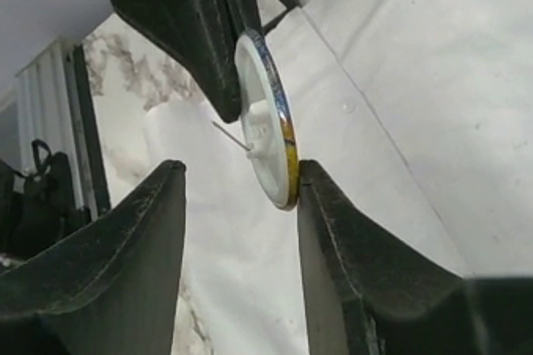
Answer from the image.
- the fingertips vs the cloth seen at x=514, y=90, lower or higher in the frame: lower
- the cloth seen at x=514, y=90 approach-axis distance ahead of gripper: 8.0 inches
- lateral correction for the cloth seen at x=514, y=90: right
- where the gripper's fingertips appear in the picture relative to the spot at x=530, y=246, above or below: above
